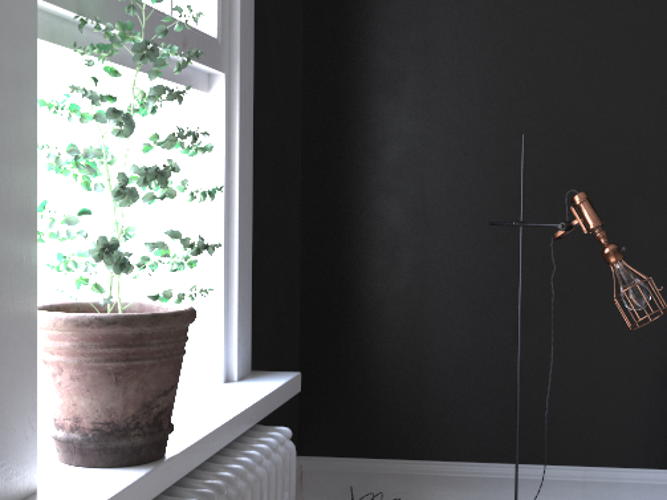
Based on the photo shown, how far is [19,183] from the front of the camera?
231cm

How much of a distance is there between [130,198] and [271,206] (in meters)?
2.35

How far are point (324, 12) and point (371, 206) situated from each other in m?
0.90

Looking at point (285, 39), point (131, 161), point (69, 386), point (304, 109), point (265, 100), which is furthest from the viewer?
point (304, 109)

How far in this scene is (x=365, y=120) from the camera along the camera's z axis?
5345 millimetres

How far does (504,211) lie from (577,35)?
85 centimetres

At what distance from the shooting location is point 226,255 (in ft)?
12.5

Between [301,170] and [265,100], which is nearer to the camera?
[265,100]

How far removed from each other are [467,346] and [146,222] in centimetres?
190

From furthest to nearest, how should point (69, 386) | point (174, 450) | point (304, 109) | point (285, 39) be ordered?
point (304, 109)
point (285, 39)
point (174, 450)
point (69, 386)

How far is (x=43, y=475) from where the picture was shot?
255cm

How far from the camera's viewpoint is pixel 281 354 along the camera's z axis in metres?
5.10

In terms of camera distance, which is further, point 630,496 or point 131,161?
point 630,496

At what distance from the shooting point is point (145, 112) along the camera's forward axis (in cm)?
279

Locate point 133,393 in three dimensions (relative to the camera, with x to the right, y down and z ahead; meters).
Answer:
(-0.43, 0.31, 2.59)

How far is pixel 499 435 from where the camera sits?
528 cm

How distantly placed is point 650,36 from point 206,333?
2.52 metres

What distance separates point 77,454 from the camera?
8.60ft

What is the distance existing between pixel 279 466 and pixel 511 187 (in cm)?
226

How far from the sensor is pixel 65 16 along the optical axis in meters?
2.66

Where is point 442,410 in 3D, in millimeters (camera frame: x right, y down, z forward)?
(496, 731, 5329)

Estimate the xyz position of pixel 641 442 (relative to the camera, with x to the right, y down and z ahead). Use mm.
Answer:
(1377, 862, 5164)
